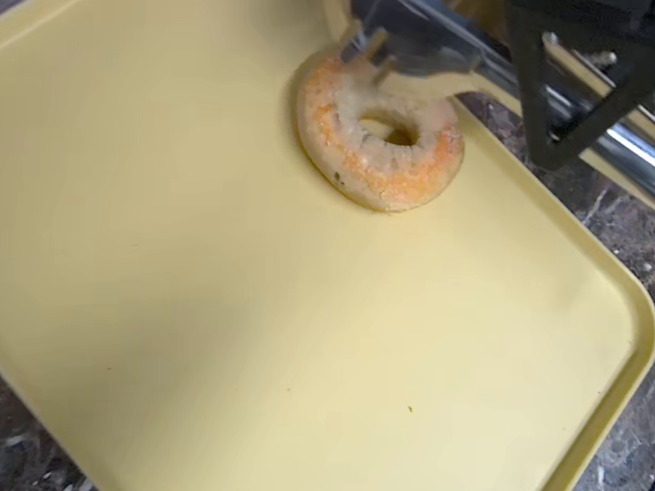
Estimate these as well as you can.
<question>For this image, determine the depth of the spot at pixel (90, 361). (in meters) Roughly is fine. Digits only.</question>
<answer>0.27</answer>
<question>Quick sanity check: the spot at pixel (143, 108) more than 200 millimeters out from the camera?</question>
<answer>yep</answer>
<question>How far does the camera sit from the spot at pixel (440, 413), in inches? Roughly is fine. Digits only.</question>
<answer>11</answer>
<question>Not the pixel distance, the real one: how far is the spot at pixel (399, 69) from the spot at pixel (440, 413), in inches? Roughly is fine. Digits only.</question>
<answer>7</answer>
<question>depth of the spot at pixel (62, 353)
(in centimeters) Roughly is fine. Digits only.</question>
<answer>27</answer>
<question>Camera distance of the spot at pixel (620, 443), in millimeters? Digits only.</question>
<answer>303</answer>
